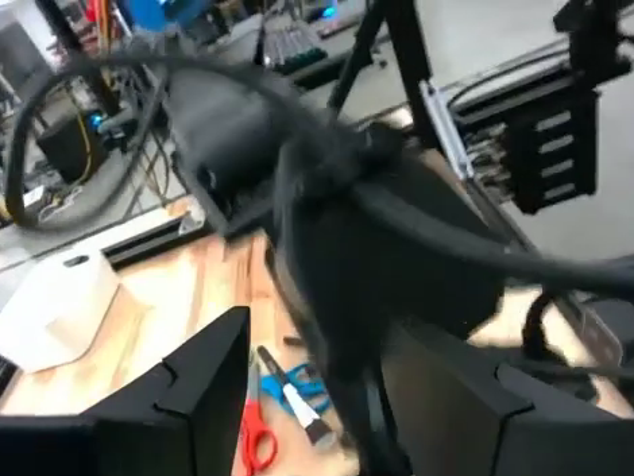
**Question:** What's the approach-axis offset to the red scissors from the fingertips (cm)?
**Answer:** 22.8 centimetres

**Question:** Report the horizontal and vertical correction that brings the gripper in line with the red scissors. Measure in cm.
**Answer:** left: 3.1 centimetres, down: 24.9 centimetres

